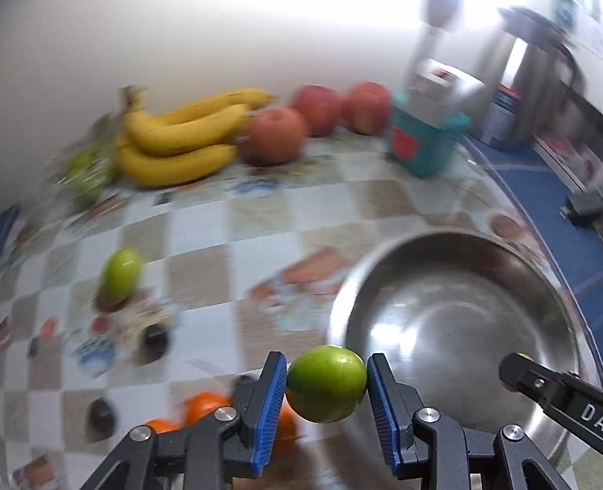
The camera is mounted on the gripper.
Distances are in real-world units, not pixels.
pixel 189,220 → pixel 323,276 length	6.2 in
farther object (pixel 229,53 | pixel 323,276)	pixel 229,53
straight-line distance pixel 282,427 to pixel 198,77	17.8 in
